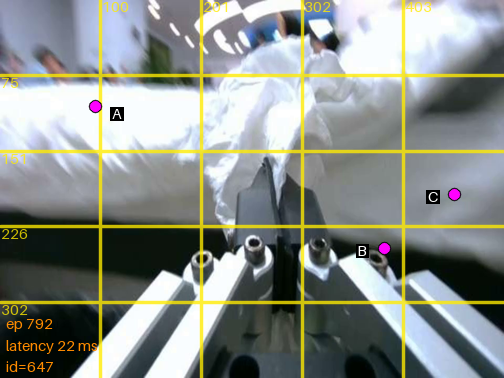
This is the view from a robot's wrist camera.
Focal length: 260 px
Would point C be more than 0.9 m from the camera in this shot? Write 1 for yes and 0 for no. 0
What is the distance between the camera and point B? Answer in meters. Along the camera's viewing axis, point B is 0.500 m out.
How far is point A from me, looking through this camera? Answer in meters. In this image, the depth of point A is roughly 0.575 m.
